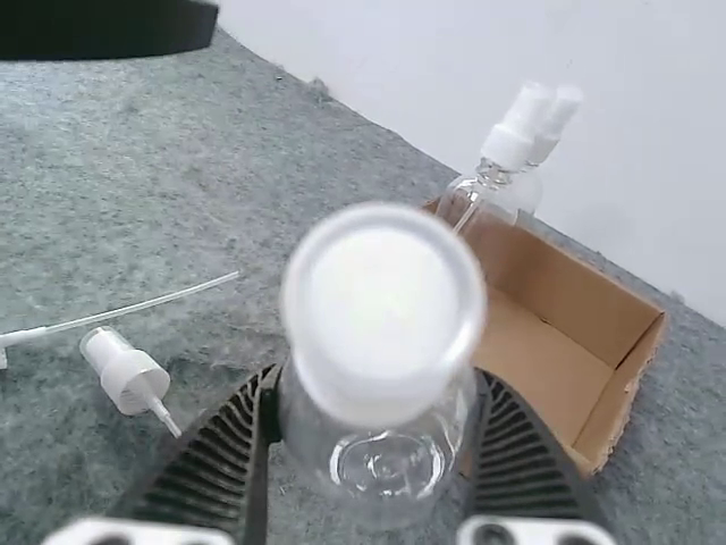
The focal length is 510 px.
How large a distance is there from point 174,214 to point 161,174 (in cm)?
5.2

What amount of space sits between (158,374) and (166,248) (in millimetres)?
120

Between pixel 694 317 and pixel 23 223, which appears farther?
pixel 694 317

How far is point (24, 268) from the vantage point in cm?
27.7

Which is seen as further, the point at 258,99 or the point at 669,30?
the point at 258,99

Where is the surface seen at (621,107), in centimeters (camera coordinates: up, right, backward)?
(13.7, 20.4, -42.3)

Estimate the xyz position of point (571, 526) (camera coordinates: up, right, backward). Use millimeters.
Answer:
(-38, 29, -76)

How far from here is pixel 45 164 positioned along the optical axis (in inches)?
13.83

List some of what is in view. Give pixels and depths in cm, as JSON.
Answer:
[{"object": "topped bottle", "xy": [380, 305], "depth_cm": 8.7}]

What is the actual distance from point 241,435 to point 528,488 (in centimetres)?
5.5

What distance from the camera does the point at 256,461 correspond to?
9.9 centimetres

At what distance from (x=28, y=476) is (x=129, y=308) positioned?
97 millimetres

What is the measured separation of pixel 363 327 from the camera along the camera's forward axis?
0.087 meters

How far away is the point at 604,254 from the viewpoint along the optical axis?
0.490 meters

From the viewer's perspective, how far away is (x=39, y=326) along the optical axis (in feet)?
0.821

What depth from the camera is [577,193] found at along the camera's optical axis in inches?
18.86

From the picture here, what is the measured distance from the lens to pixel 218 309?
294 mm

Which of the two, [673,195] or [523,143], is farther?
[673,195]
